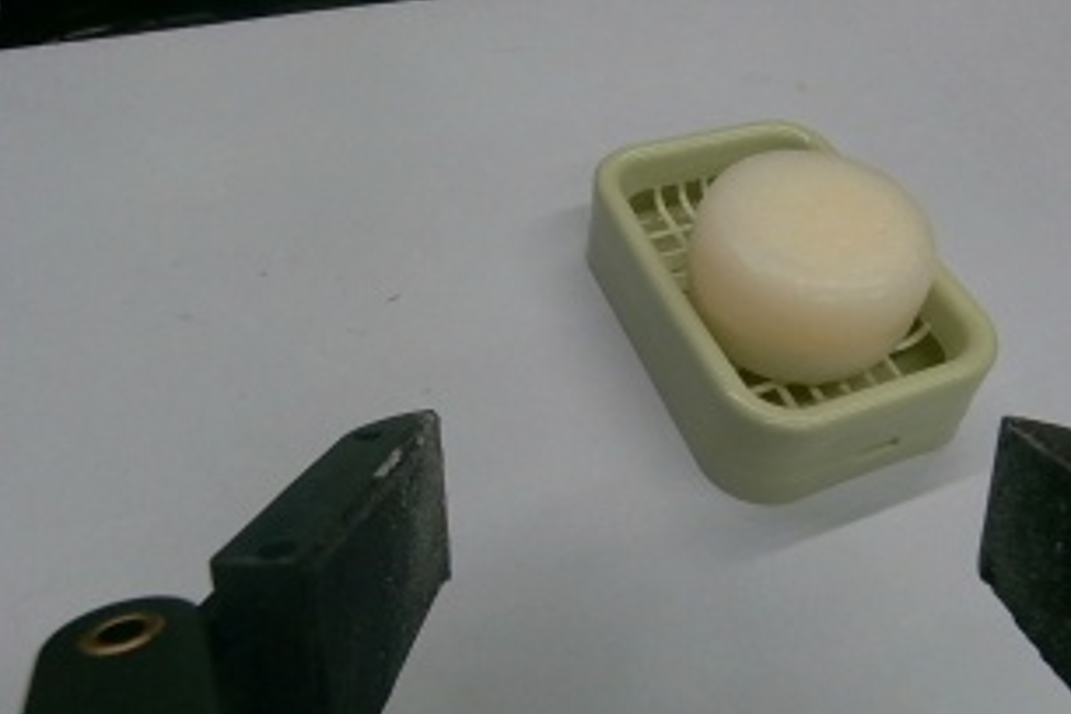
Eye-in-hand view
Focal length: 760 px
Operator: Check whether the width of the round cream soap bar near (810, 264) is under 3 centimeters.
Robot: nope
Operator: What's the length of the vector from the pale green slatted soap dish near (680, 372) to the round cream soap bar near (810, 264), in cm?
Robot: The actual distance between the pale green slatted soap dish near (680, 372) and the round cream soap bar near (810, 264) is close to 4.5 centimeters.
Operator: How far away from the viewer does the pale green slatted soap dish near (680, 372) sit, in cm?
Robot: The pale green slatted soap dish near (680, 372) is at a depth of 20.9 centimeters.
